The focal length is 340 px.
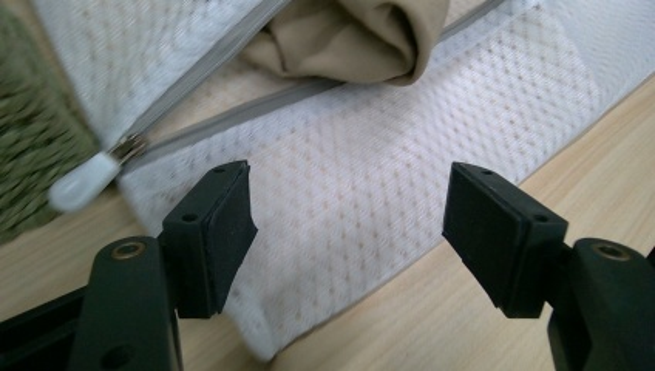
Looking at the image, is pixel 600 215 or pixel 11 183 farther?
pixel 600 215

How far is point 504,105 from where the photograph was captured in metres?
0.160

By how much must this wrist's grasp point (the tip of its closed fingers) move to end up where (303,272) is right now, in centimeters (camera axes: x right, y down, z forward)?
(-1.8, 2.9, 0.7)

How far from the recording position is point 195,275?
6.6cm

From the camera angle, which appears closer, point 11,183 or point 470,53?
point 11,183

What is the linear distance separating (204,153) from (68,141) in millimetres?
42

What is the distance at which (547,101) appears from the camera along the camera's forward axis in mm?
166

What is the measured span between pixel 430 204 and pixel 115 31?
13.7 cm

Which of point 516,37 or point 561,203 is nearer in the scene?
point 561,203

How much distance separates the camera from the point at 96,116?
11.7 centimetres

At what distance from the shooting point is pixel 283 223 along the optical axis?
0.123 meters

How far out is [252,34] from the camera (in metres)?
0.111

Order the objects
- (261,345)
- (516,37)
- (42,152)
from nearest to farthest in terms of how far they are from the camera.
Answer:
(42,152)
(261,345)
(516,37)

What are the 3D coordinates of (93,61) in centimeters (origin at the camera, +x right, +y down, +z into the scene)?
(-8.7, -4.6, 12.3)

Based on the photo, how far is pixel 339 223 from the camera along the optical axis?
0.127 metres

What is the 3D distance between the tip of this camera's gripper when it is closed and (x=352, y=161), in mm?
27

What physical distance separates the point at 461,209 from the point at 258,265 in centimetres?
6.9

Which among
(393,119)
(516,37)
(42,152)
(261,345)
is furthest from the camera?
(516,37)

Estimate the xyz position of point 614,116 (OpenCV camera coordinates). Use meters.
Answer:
(0.151, -0.036, 0.176)

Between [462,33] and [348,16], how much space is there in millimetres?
77

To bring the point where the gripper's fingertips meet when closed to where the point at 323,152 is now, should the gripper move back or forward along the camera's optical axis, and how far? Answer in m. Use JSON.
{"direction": "forward", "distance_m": 0.023}

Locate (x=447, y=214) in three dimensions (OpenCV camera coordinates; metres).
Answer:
(0.036, 0.008, 0.101)

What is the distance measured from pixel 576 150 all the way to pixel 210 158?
0.170 m

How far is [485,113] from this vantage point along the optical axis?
0.513 feet

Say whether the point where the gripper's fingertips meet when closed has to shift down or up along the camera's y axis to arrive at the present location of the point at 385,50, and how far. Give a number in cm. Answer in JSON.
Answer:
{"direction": "up", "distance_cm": 5.2}

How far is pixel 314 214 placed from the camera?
0.416 ft

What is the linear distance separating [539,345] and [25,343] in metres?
0.155
